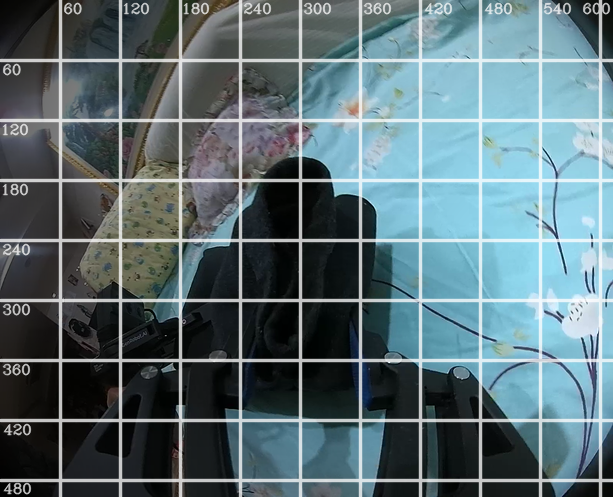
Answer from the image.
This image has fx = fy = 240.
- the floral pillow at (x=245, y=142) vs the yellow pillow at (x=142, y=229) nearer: floral pillow
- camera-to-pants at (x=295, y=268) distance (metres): 0.105
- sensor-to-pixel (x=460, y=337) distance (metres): 0.099
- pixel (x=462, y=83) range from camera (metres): 0.171
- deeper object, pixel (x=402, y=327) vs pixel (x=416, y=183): pixel (x=416, y=183)
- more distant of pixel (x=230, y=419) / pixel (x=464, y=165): pixel (x=230, y=419)
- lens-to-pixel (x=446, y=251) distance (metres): 0.133
